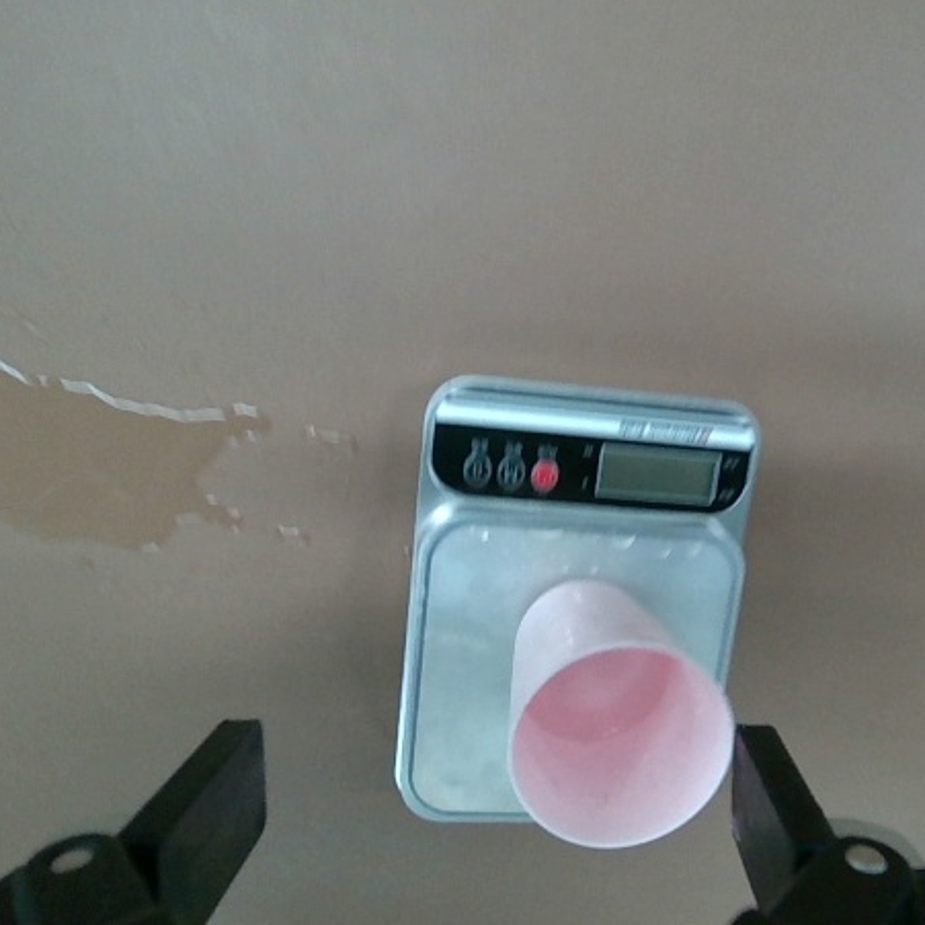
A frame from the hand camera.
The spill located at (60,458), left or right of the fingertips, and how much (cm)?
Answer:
Should be 19.8cm to the left.
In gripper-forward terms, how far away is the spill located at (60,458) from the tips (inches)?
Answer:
It's 6.8in.
